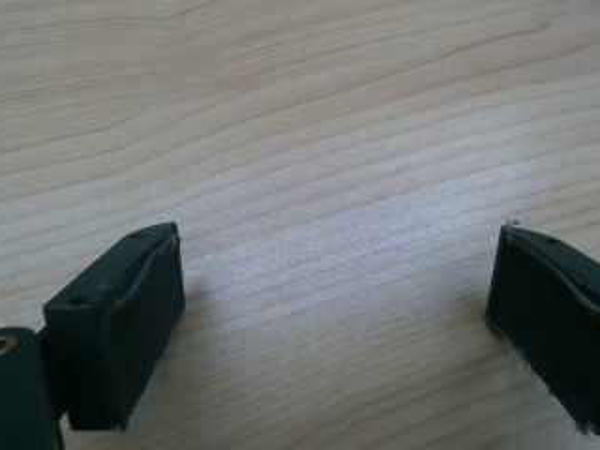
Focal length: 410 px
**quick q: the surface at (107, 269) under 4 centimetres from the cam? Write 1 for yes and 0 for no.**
0

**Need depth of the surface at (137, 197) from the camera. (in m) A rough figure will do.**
0.12 metres

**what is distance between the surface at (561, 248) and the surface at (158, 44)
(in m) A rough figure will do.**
0.15 metres

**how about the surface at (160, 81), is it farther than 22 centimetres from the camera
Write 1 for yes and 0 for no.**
0

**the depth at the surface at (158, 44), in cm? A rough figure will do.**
15 centimetres

